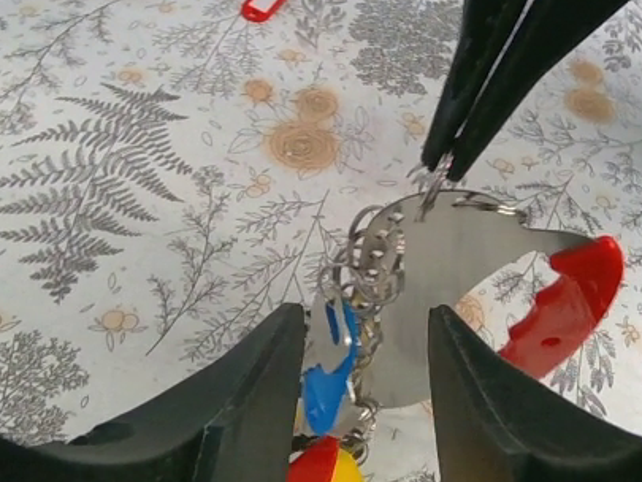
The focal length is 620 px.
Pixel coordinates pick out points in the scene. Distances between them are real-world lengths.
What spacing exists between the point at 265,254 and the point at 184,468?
0.891ft

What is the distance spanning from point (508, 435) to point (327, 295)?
0.375 feet

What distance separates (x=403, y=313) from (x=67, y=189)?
23.3cm

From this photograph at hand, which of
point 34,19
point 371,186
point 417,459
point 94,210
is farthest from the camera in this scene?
point 34,19

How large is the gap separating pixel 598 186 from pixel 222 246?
24.2 cm

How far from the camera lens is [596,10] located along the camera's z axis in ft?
0.346

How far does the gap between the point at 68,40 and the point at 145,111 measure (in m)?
0.085

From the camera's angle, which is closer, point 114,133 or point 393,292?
point 393,292

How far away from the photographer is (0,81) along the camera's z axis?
0.388 meters

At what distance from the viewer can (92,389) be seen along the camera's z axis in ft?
0.912

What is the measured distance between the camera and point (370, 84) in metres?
0.424

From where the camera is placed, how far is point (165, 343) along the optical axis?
0.295m

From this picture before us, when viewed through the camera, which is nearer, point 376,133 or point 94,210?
point 94,210

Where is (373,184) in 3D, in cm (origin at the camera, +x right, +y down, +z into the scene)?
(3.2, -3.4, 36.8)

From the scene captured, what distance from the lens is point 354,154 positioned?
0.381 metres

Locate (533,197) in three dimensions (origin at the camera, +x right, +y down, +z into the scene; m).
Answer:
(0.133, -0.027, 0.375)

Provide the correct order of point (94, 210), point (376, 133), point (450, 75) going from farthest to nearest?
point (376, 133), point (94, 210), point (450, 75)

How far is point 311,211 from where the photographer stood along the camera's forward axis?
35.1 centimetres

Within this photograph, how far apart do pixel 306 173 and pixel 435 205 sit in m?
0.215

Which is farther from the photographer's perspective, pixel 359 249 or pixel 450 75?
pixel 359 249

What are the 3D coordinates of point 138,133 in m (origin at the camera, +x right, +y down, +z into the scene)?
(-0.107, -0.063, 0.373)

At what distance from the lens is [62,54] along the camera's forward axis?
40.8 cm

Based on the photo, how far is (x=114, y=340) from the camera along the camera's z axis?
293 mm
